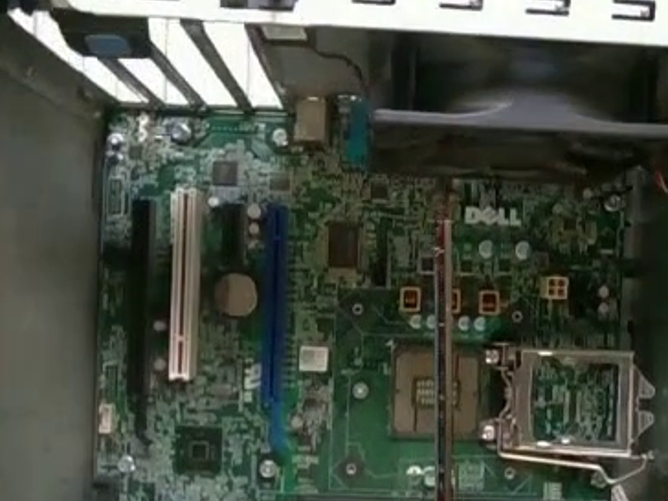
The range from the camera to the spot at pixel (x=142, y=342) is 34 centimetres.
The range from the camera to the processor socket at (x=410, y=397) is 33 centimetres.
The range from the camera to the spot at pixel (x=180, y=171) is 35 centimetres.
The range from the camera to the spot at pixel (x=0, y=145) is 27 centimetres.
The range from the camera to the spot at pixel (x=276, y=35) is 20 centimetres.
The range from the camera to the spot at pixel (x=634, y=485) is 34 centimetres.
